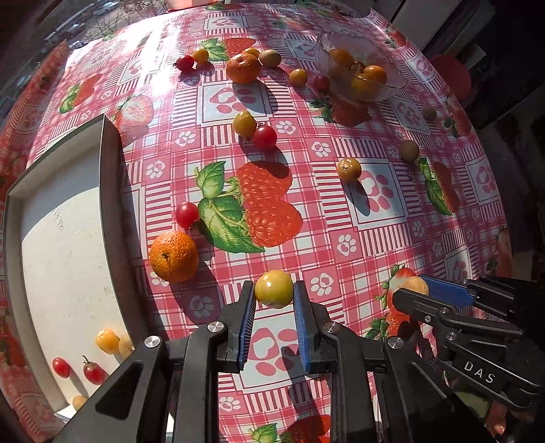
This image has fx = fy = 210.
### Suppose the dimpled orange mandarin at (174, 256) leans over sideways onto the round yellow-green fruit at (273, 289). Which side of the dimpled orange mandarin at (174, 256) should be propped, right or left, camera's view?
Right

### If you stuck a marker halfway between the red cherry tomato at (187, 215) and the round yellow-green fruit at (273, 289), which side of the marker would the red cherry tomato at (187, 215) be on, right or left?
Left

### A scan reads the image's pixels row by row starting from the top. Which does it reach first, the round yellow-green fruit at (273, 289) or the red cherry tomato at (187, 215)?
The red cherry tomato

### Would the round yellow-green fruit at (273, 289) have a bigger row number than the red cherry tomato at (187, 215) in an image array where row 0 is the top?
Yes

